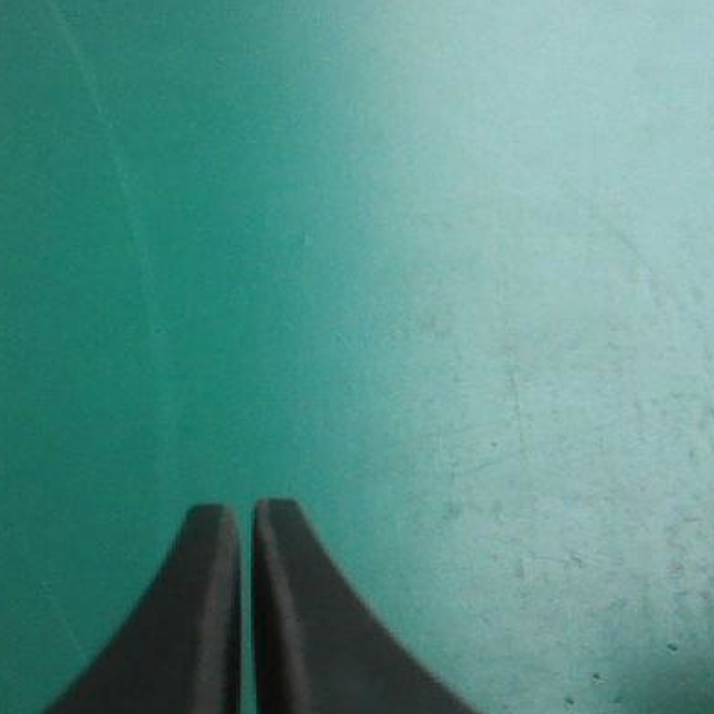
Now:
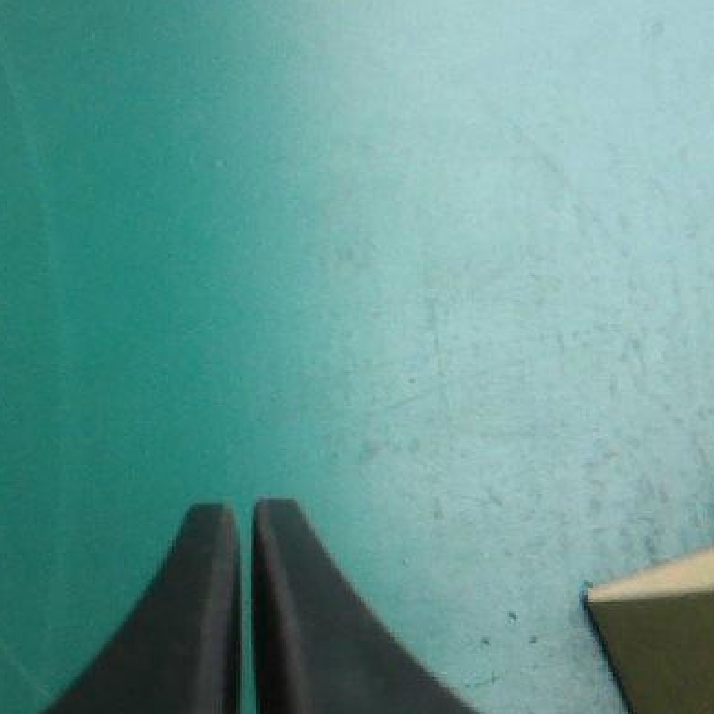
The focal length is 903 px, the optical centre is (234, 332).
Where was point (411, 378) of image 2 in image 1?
[492, 441]
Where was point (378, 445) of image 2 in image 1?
[461, 506]
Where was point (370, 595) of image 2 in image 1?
[455, 651]
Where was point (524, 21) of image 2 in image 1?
[596, 106]
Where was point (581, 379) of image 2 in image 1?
[660, 445]
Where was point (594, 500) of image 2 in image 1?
[675, 564]
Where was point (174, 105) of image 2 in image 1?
[265, 184]
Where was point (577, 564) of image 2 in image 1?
[660, 627]
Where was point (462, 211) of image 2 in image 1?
[539, 283]
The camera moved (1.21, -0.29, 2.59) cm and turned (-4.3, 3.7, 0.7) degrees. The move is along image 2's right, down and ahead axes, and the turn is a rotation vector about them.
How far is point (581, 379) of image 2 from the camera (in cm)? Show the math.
Match in image 1: (660, 445)
Lens distortion: small
With the camera's turn undone = (660, 445) rotated by (4.3, -3.7, -0.7) degrees = (589, 370)
Shift in y = 370 - 379 = -9 px, too small to triangulate
Depth ≈ 34.6 cm
